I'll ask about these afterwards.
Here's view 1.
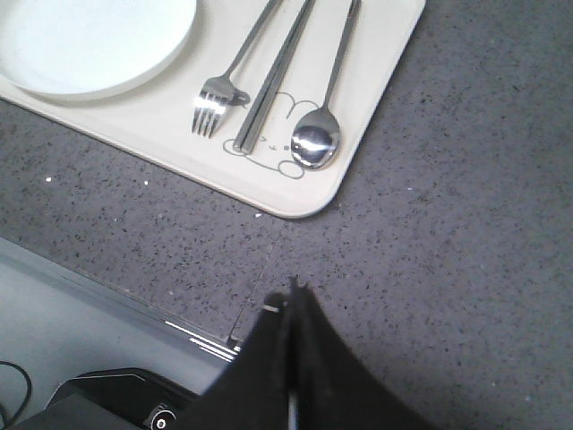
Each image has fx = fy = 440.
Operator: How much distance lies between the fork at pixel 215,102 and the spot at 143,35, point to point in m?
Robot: 0.103
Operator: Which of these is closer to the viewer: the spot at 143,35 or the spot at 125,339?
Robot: spot at 143,35
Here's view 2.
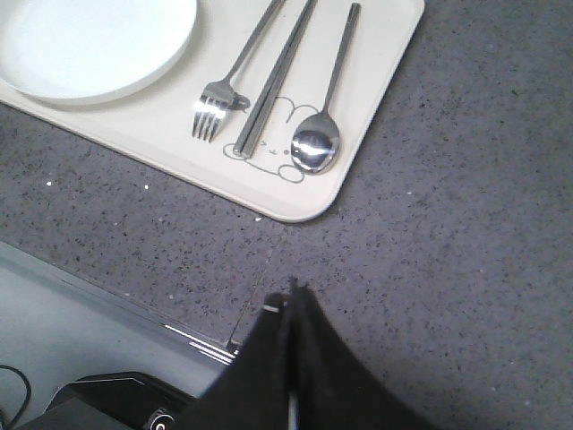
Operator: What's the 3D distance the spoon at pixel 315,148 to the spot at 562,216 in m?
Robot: 0.182
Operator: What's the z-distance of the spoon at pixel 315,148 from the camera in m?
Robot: 0.339
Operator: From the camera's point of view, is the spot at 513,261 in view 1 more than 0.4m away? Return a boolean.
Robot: false
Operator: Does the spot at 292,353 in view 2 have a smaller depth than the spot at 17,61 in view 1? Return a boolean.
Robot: true
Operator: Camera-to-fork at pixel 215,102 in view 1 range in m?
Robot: 0.355
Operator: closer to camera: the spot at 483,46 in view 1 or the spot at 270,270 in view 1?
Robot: spot at 270,270 in view 1
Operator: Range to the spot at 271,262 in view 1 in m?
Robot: 0.302
